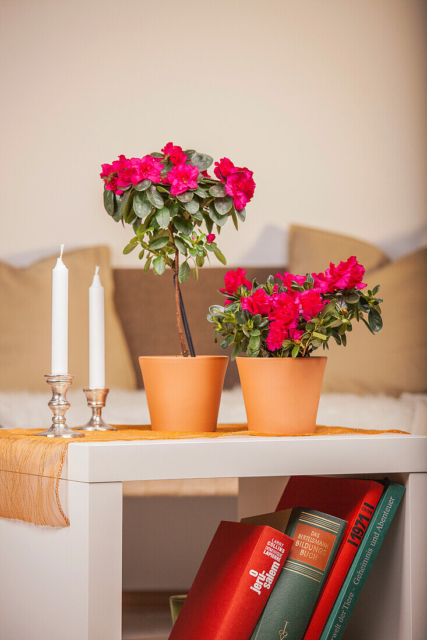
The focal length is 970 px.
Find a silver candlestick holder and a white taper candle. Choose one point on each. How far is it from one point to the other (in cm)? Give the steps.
Silver candlestick holder: at (59, 407), depth ≈ 133.8 cm
White taper candle: at (59, 317), depth ≈ 135.5 cm
Gap across the image ≈ 12.3 cm
Depth gap = 135.5 − 133.8 = 1.7 cm
Total distance = √(gap across the image² + depth gap²) = √(12.3² + 1.7²) = 12.4 cm
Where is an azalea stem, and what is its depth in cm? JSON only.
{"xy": [177, 305], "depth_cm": 149.6}
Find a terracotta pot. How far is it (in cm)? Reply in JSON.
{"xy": [183, 391], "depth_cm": 142.3}
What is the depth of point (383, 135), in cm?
183.8
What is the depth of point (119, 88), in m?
1.769
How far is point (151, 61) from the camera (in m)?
1.781
